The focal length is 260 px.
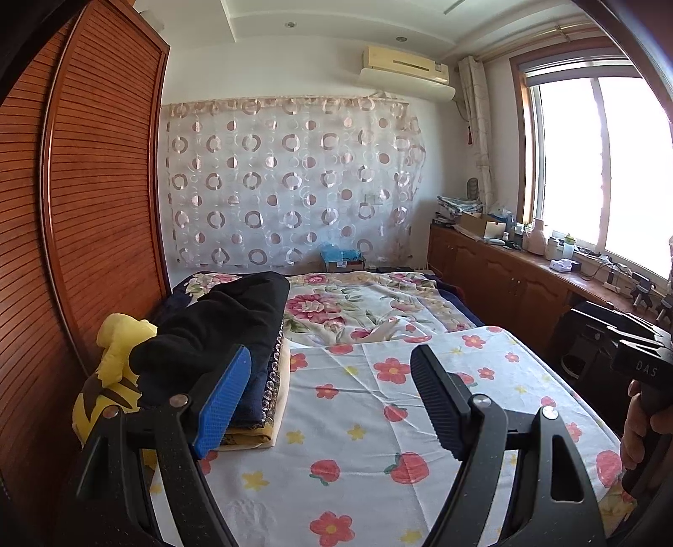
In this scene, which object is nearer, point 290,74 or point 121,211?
point 121,211

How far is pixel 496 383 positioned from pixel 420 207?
2.03 metres

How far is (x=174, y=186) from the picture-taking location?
1.75 metres

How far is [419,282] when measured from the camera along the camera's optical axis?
1.45 metres

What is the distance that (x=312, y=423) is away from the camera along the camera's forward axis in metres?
0.31

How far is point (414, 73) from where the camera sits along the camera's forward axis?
4.905 feet

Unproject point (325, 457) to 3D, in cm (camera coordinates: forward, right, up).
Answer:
(25.7, -0.5, -20.4)

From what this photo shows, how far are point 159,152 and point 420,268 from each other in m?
2.54

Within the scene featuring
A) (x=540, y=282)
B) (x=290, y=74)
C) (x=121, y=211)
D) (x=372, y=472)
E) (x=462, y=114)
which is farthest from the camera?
(x=462, y=114)

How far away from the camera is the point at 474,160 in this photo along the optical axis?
1.88 meters

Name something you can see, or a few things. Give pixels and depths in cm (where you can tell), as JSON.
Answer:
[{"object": "slatted wooden wardrobe", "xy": [84, 211]}, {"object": "floral blanket", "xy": [358, 303], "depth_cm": 119.8}, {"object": "yellow plush toy", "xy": [114, 379]}, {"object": "black garment", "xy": [227, 320]}, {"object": "strawberry-print sheet", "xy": [379, 442], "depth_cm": 27.4}]

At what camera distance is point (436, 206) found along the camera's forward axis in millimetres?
2129

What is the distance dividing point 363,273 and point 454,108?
186.0 centimetres

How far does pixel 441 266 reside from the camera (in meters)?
2.07

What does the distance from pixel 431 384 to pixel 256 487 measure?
249 millimetres

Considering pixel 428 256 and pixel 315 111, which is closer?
pixel 315 111

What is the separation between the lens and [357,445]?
27.2cm

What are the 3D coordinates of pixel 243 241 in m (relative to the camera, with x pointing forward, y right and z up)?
(2.002, -0.695, 0.336)
